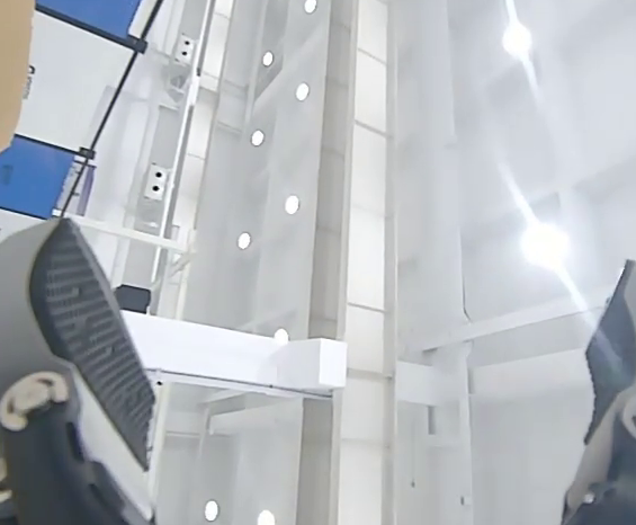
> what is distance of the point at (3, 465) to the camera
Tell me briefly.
The distance between the lens and the point at (3, 465) is 3.1 in.
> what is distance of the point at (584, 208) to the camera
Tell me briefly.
The distance between the lens and the point at (584, 208) is 169.4 in.
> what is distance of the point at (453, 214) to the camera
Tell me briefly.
The distance between the lens and the point at (453, 214) is 210.9 in.
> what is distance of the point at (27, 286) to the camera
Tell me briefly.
The distance between the lens and the point at (27, 286) is 3.5 in.
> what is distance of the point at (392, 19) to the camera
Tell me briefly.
The distance between the lens and the point at (392, 19) is 253.8 in.
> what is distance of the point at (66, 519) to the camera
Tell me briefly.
The distance between the lens and the point at (66, 519) is 2.6 in.
